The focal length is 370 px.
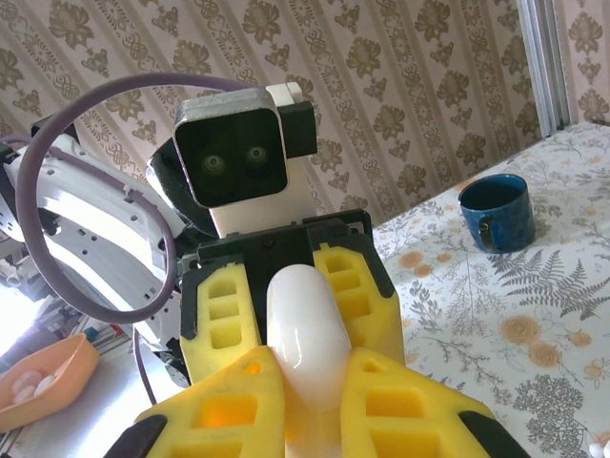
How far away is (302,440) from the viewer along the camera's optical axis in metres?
0.085

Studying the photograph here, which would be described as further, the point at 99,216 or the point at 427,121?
the point at 427,121

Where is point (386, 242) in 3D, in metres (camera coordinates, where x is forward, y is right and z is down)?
(0.693, 0.146, 0.026)

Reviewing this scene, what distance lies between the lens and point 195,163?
15.1 cm

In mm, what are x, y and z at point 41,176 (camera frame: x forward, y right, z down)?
(330, -239, -47)

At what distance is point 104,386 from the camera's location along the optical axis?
744 mm

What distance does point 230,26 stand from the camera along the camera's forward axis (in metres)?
0.639

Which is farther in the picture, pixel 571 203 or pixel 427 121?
pixel 427 121

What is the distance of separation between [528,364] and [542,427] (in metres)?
0.067

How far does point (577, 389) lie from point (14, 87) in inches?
35.49

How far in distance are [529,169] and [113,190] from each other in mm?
670

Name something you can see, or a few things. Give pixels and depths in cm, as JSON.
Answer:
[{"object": "case", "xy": [300, 315], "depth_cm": 9.3}]

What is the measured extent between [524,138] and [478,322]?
53.5cm

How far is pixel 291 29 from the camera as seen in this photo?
65.4 cm

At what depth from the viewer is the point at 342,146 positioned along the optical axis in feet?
2.486

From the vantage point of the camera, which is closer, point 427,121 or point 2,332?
point 427,121

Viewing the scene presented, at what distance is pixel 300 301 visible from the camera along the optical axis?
0.099 meters

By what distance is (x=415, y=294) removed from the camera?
0.552 metres
